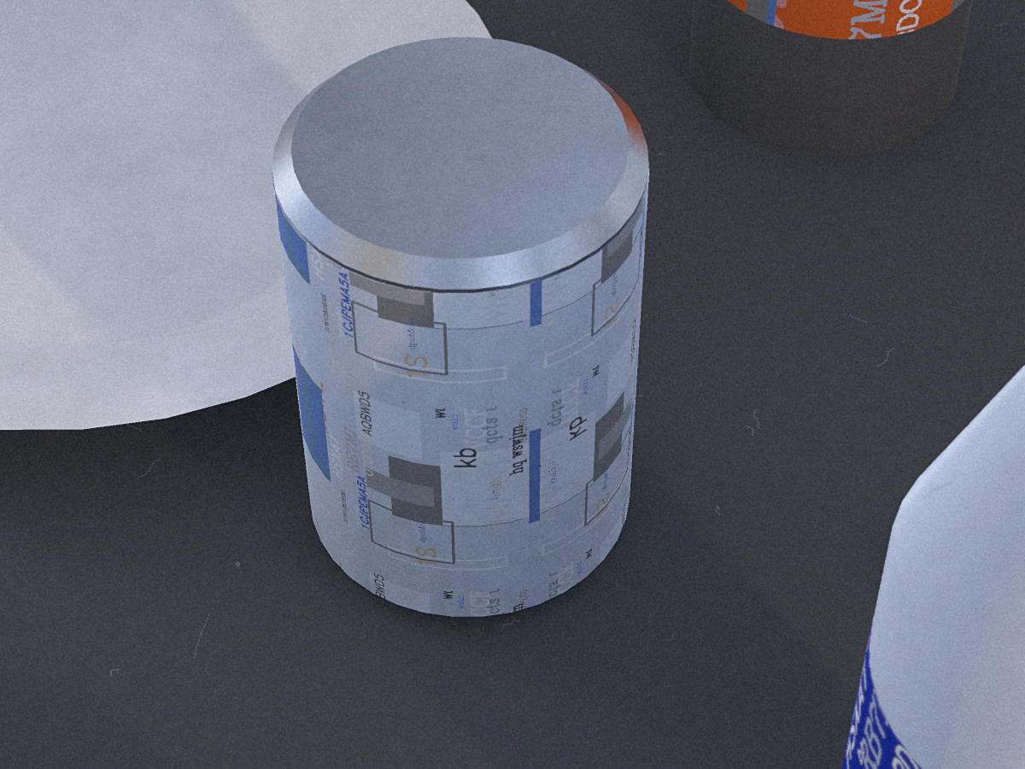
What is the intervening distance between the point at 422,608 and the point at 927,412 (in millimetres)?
136

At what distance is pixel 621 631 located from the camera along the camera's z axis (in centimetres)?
46.3

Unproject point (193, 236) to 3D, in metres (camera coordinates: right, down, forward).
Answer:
(-0.083, -0.039, 0.544)

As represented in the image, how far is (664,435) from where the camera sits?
502 mm

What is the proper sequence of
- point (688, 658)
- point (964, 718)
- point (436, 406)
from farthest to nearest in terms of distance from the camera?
point (688, 658) > point (436, 406) > point (964, 718)

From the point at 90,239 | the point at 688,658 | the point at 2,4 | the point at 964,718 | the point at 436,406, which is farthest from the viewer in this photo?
the point at 2,4

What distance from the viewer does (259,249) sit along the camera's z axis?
1.774 feet

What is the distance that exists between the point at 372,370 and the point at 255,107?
0.193 meters

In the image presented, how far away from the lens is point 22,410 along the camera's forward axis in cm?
48.0

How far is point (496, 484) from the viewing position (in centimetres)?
42.7

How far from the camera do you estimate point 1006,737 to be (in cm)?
28.5

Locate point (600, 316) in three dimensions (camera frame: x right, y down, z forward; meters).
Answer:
(0.017, -0.013, 0.407)

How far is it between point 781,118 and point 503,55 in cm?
15.9

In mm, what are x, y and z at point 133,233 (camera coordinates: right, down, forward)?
(-99, -39, 545)

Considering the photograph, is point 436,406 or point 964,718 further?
point 436,406

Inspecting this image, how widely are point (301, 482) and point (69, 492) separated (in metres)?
0.054

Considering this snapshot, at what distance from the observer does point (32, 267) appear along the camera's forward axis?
0.536 metres

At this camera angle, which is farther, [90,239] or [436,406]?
[90,239]

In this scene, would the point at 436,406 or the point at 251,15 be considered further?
the point at 251,15

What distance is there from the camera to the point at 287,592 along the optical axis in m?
0.470

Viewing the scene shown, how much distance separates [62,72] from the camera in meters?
0.590

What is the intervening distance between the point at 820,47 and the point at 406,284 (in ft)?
0.656

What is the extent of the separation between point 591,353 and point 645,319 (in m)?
0.118
